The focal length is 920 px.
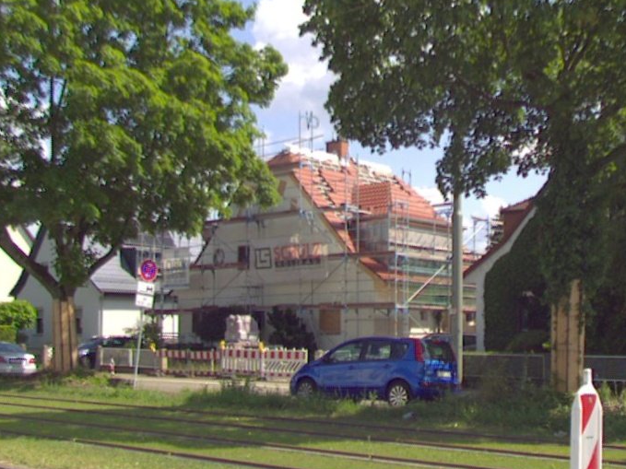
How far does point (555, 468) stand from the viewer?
10.4 metres

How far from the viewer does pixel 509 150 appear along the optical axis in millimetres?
21467

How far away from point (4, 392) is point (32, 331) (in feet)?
99.8

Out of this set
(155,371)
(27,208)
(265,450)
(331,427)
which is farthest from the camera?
(155,371)

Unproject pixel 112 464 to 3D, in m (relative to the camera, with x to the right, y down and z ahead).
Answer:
(-2.26, 2.53, 10.28)

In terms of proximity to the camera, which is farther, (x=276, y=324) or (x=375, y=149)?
(x=276, y=324)

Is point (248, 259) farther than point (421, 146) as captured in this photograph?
Yes

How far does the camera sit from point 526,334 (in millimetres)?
32060

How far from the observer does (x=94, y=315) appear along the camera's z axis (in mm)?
50579

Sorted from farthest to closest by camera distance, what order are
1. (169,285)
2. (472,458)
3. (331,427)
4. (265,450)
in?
(169,285) > (331,427) > (265,450) > (472,458)

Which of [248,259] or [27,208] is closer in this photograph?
[27,208]

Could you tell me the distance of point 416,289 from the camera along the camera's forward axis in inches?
1504

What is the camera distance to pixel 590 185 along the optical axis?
16.9 m

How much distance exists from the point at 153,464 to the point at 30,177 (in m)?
20.4

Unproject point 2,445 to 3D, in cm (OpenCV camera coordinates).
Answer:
(-427, 283, 1269)

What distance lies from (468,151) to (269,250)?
771 inches

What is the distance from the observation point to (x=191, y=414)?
18312 mm

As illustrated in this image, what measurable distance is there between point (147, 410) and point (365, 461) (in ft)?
30.0

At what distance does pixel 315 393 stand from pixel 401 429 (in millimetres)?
3978

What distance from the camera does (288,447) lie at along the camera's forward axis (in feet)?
41.6

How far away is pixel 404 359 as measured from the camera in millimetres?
18650

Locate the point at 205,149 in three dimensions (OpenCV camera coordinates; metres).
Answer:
(-2.98, -2.28, 26.09)

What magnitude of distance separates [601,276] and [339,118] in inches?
231
